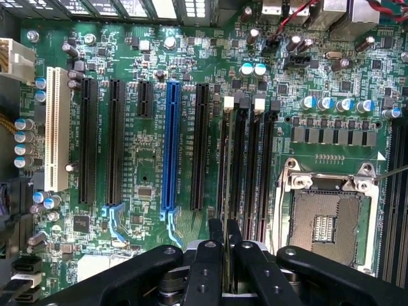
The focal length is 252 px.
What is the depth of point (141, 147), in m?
0.19
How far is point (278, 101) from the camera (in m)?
0.17
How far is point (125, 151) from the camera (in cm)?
18.6
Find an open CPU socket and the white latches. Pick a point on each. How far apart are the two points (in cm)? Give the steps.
Open CPU socket: pixel (326, 219), depth ≈ 18.5 cm
White latches: pixel (229, 100), depth ≈ 16.5 cm
Difference across the image ≈ 11.2 cm
Depth difference = 18.5 − 16.5 = 2.0 cm
Total distance = √(difference across the image² + depth difference²) = √(11.2² + 2.0²) = 11.4 cm
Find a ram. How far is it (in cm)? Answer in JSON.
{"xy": [224, 167], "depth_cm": 18.4}
